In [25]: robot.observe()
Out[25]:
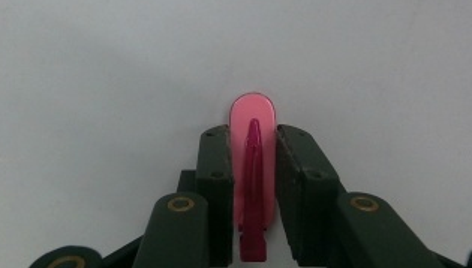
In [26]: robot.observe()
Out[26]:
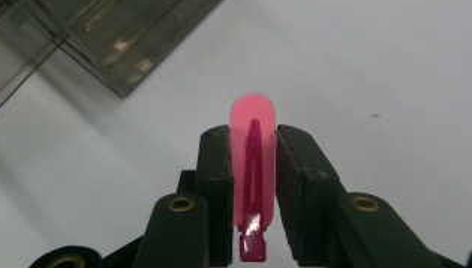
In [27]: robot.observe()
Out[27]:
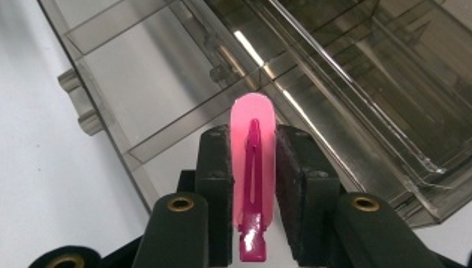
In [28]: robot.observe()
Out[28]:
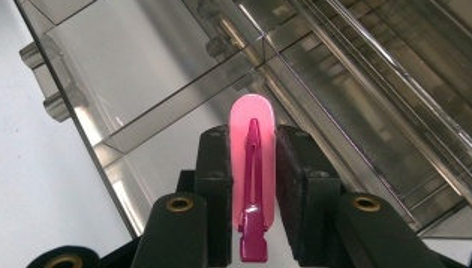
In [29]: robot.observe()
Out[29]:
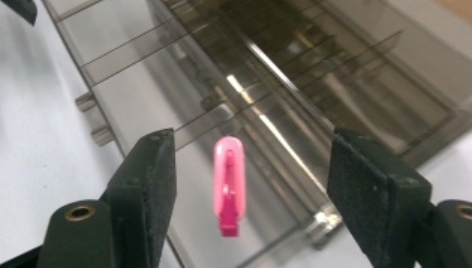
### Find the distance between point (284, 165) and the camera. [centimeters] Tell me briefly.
I'd estimate 24.1 centimeters.

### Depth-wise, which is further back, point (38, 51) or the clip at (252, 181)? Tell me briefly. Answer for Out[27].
Point (38, 51) is further.

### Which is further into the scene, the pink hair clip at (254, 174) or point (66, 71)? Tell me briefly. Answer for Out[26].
That's point (66, 71).

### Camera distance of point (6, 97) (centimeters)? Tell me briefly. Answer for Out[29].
That's 29.0 centimeters.

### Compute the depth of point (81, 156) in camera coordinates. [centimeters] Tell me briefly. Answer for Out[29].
I'd estimate 25.7 centimeters.

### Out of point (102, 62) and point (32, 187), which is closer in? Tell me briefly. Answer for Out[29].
The nearer one is point (102, 62).

